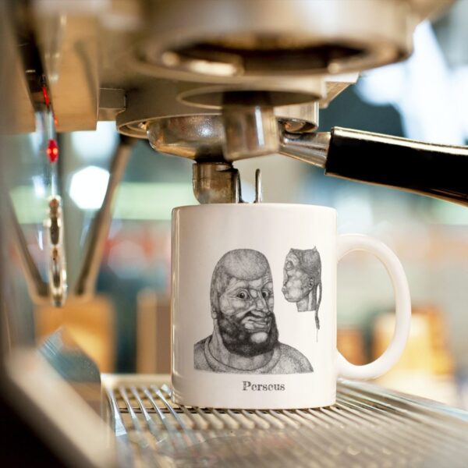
If I drew a straight line from the mug rim at <255, 207> to the mug handle at <399, 306>, how long would it be?
[A] 0.10m
[B] 0.05m
[C] 0.02m
[D] 0.01m
Answer: A
Tell me the distance from the camera to the mug handle at <399, 306>.
[A] 0.16m
[B] 0.32m
[C] 0.07m
[D] 0.67m
Answer: D
What depth would a depth sensor at the camera report for the white ceramic mug?
[A] 1.13m
[B] 0.62m
Answer: B
